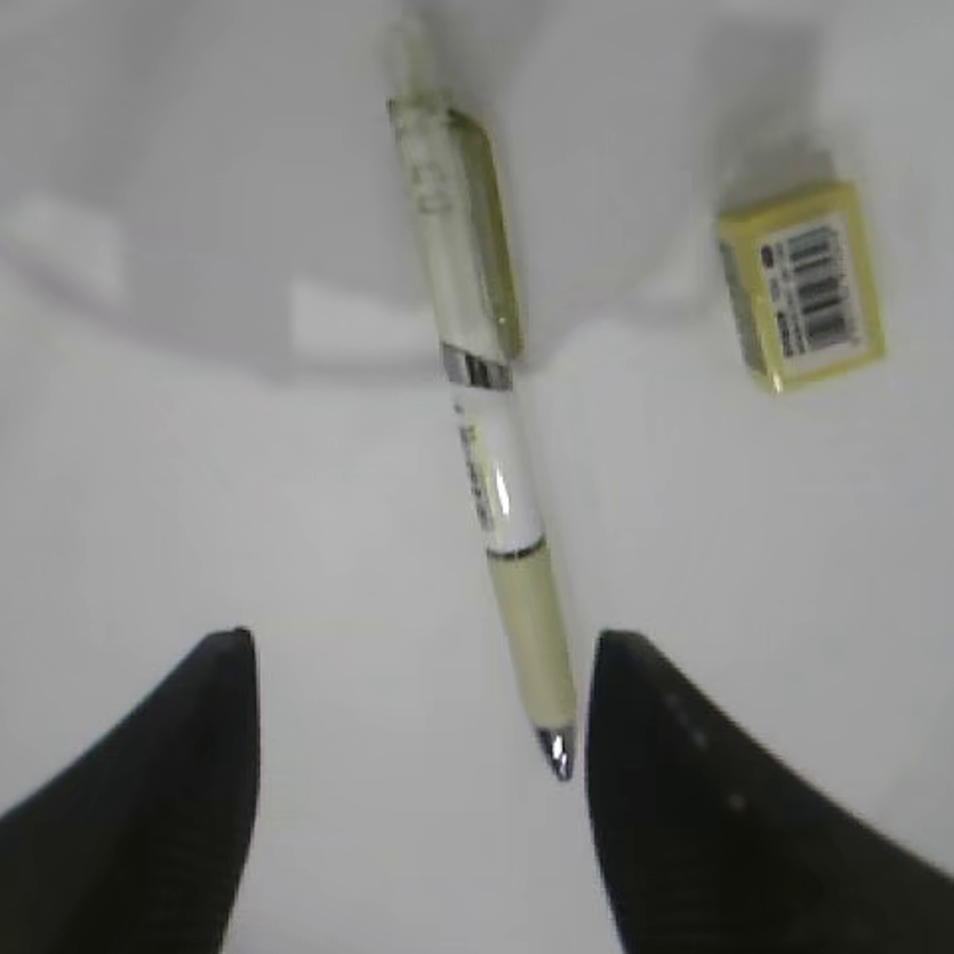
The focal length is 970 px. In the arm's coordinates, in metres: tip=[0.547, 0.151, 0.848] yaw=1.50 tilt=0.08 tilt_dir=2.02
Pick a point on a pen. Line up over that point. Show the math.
Pen: pixel (444, 148)
Going straight down, the gripper lands at: (392, 504)
Offset right in the picture ≈ 0.009 m
Offset up in the picture ≈ 0.066 m
Picture right, in the arm's axes = (cos(yaw), sin(yaw)) = (cos(1.50), sin(1.50)) = (0.071, 0.997)
Picture up, in the arm's axes = (-sin(yaw), cos(yaw)) = (-0.997, 0.071)
Move = offset right * picture right + offset up * picture up = 0.009 * (0.071, 0.997) + 0.066 * (-0.997, 0.071) = (-0.065, 0.014) m
Goal = tip + move = (0.547, 0.151) + (-0.065, 0.014) = (0.482, 0.165) m
Distance to move = sqrt((-0.065)^2 + 0.014^2) = 0.066 m
Lined up before the move (within 0.02 m)? 0.066 >= 0.02, so no
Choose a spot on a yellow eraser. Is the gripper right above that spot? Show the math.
Yellow eraser: pixel (795, 253)
Going straight down, the gripper lands at: (392, 504)
Offset right in the picture ≈ 0.069 m
Offset up in the picture ≈ 0.049 m
Picture right, in the arm's axes = (cos(yaw), sin(yaw)) = (cos(1.50), sin(1.50)) = (0.071, 0.997)
Picture up, in the arm's axes = (-sin(yaw), cos(yaw)) = (-0.997, 0.071)
Move = offset right * picture right + offset up * picture up = 0.069 * (0.071, 0.997) + 0.049 * (-0.997, 0.071) = (-0.044, 0.072) m
Goal = tip + move = (0.547, 0.151) + (-0.044, 0.072) = (0.503, 0.223) m
Distance to move = sqrt((-0.044)^2 + 0.072^2) = 0.084 m
Lined up (within 0.02 m)? 0.084 >= 0.02, so no
